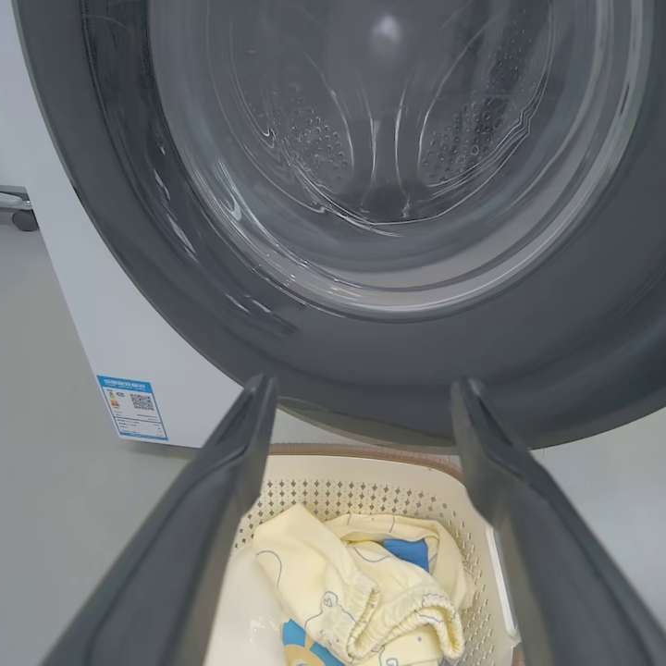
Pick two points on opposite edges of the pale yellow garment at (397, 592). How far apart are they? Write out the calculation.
Real size ≈ 18.3 cm
Opposite edges: (269, 578), (470, 601)
Size in pixels = √((470 - 269)² + (601 - 578)²) = 202 px
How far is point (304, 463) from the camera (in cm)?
46.2
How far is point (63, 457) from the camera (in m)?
0.580
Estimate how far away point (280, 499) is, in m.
0.479
